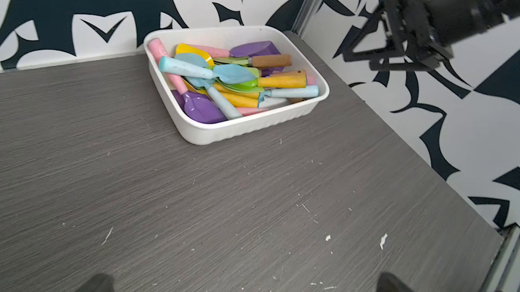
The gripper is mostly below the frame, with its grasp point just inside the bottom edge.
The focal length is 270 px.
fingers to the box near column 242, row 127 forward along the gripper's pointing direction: 0.382 m
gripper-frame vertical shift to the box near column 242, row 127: 0.117 m down
